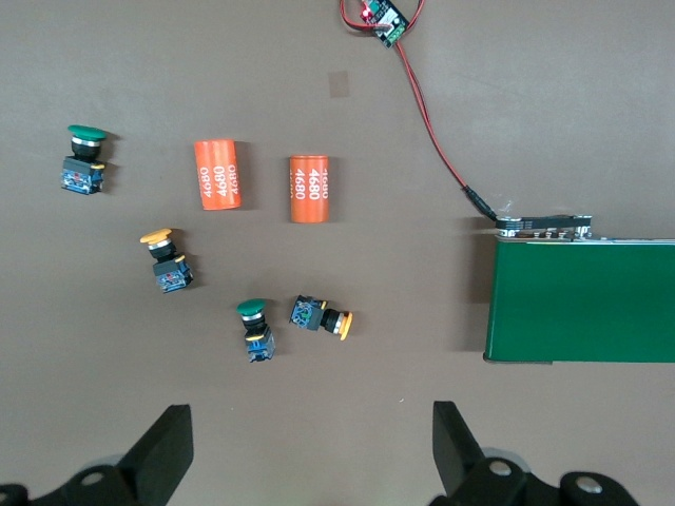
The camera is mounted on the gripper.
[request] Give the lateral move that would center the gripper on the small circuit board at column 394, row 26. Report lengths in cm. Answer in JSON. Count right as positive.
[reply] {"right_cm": 7.2}
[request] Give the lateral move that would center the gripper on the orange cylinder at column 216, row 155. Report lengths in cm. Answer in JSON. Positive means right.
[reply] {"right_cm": -13.4}
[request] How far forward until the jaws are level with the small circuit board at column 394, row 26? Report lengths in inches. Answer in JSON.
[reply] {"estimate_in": 12.9}
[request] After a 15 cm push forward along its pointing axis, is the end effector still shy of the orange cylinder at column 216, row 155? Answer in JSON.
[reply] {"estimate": true}
